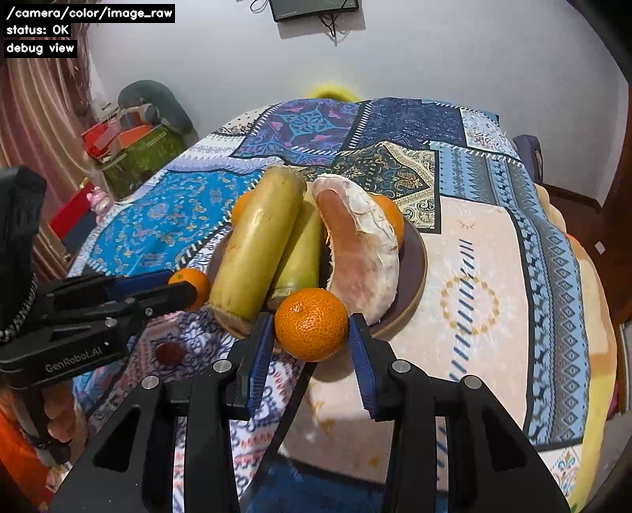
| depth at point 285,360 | 6.4 in |
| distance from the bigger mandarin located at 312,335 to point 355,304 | 1.9 in |
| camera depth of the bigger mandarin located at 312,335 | 4.3 in |
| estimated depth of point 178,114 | 44.4 in |
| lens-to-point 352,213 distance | 5.7 in |
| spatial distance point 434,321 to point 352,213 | 4.0 in |
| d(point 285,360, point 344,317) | 2.9 in |
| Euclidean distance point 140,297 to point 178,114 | 60.3 in |
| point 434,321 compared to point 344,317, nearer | point 344,317 |
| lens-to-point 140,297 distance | 4.6 in |
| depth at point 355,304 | 5.8 in |
